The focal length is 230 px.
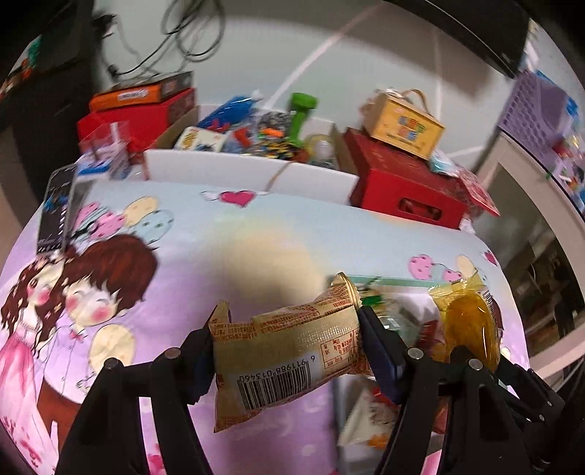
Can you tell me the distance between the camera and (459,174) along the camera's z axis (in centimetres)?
50.8

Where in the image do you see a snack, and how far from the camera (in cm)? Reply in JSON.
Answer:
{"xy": [289, 351], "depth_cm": 8.6}

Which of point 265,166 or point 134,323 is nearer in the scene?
point 134,323

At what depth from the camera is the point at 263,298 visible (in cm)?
25.0

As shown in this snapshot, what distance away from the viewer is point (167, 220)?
286 mm

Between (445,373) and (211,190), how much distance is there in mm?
367

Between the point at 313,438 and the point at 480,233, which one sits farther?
the point at 480,233

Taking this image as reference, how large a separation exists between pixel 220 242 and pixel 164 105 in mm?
374

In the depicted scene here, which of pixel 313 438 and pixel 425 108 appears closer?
pixel 313 438

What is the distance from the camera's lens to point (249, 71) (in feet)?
1.522

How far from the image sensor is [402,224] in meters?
0.400

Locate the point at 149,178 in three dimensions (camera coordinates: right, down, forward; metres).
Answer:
(-0.290, -0.149, 0.376)

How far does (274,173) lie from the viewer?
378 millimetres

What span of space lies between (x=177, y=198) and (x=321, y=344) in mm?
321

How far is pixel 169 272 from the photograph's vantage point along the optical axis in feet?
0.792

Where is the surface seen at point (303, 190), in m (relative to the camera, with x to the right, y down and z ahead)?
(0.023, -0.112, 0.407)

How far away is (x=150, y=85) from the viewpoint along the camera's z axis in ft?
1.068
